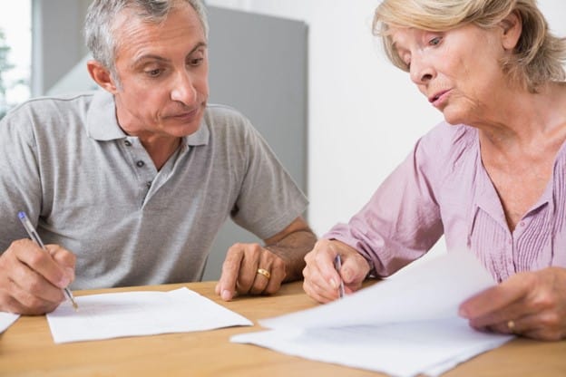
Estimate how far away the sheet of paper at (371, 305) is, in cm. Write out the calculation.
Edges: (262, 325), (464, 319)
Actual span ≈ 22.3 cm
Apparent span = √((464 − 262)² + (325 − 319)²) = 202 px
Focal length ≈ 630 px
Distance from the camera = focal length × actual span ÷ apparent span = 630 × 22.3 ÷ 202 = 69.5 cm
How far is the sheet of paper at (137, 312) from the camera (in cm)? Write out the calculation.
Edges: (52, 336), (248, 319)
Actual span ≈ 28.9 cm
Apparent span = √((248 − 52)² + (336 − 319)²) = 197 px
Distance from the camera = focal length × actual span ÷ apparent span = 630 × 28.9 ÷ 197 = 92.4 cm
